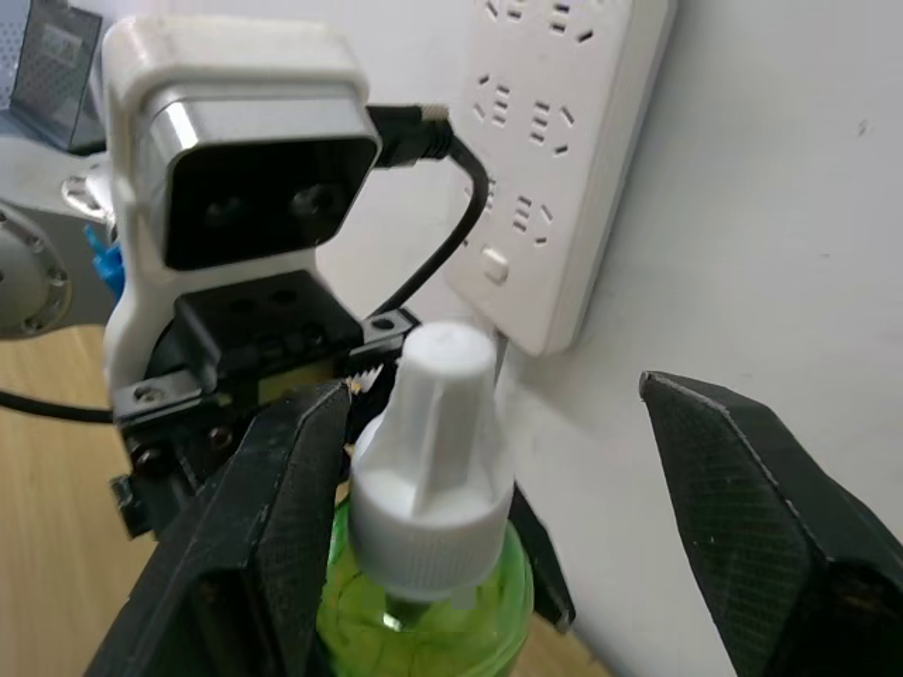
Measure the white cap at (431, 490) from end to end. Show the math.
Real size ≈ 4.6 cm
Endpoints: (427, 601), (439, 324)
Apparent size = √((439 - 427)² + (601 - 324)²) = 277 px
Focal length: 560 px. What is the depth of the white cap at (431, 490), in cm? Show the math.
Depth = focal length × real size / apparent size = 560 × 4.6 / 277 = 9.3 cm
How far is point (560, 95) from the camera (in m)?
0.22
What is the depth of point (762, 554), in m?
0.07
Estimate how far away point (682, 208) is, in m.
0.23
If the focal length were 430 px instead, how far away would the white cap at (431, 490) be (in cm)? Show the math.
Depth = focal length × real size / apparent size = 430 × 4.6 / 277 = 7.1 cm
